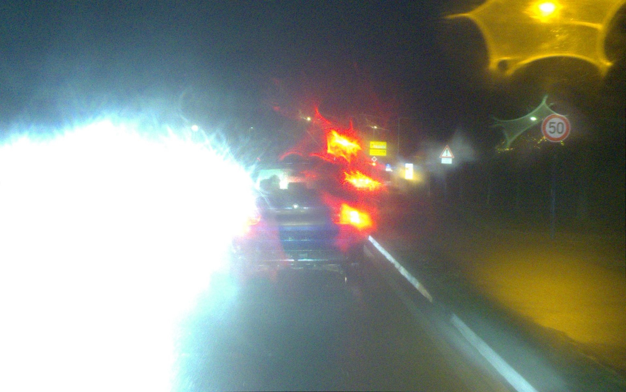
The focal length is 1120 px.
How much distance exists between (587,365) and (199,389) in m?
2.82

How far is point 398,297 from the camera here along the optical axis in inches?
542

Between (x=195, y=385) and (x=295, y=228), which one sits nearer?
(x=195, y=385)

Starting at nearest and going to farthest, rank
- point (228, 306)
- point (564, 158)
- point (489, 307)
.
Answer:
point (489, 307) < point (228, 306) < point (564, 158)

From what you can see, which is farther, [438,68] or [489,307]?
[438,68]

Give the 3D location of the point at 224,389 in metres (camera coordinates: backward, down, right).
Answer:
(-7.93, 1.39, -0.61)

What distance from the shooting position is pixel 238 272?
1378 cm

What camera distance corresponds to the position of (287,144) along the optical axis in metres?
13.8

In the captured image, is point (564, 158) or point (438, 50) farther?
point (438, 50)

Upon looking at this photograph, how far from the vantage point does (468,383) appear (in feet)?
27.2

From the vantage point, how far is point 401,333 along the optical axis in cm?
1070

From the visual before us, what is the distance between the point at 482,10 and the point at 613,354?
1676cm

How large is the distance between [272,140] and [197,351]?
4563mm

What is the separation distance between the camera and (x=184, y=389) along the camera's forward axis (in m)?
7.93

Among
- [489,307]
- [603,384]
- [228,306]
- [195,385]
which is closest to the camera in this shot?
[603,384]

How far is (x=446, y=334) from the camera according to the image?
10678 mm

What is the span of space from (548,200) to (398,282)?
35.8 feet

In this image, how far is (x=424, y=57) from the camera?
63.7 m

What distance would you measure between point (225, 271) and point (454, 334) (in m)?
3.92

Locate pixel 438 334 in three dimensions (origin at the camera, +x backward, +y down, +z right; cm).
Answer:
(-1066, 135, 121)

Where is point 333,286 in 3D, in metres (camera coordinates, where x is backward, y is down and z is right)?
(-13.70, 1.15, 0.28)

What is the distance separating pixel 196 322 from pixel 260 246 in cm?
240

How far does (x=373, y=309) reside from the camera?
12.9 meters
